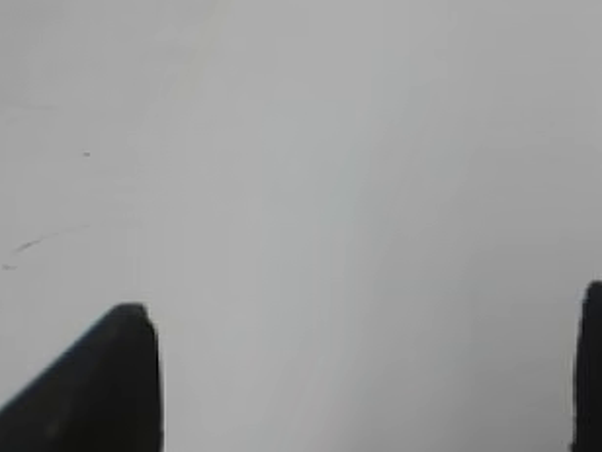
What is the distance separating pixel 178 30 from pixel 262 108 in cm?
6.1

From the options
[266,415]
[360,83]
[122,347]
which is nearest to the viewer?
[122,347]

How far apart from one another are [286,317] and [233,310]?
20 mm

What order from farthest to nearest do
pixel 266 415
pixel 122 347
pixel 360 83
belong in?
pixel 360 83, pixel 266 415, pixel 122 347

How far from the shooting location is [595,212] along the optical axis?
381 millimetres

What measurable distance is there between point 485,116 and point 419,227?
0.208 feet

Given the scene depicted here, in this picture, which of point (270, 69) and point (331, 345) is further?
point (270, 69)

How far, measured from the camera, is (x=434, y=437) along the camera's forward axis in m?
0.34

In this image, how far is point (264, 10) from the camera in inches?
17.61

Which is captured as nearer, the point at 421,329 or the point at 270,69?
the point at 421,329

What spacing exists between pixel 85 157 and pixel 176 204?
4.7cm

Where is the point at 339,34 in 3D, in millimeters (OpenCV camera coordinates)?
(17, -88, 437)

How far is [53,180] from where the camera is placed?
40.5 cm

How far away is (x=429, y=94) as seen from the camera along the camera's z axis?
1.365 ft

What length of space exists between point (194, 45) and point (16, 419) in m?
0.36

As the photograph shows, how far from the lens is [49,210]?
39.8cm

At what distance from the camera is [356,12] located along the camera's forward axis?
0.44 metres

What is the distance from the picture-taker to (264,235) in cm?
38.6

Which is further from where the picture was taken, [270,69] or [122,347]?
[270,69]

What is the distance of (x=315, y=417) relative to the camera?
1.138 ft

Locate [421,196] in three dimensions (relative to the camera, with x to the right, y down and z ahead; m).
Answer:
(0.049, -0.012, 0.390)

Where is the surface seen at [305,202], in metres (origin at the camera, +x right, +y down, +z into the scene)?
(0.002, -0.010, 0.393)
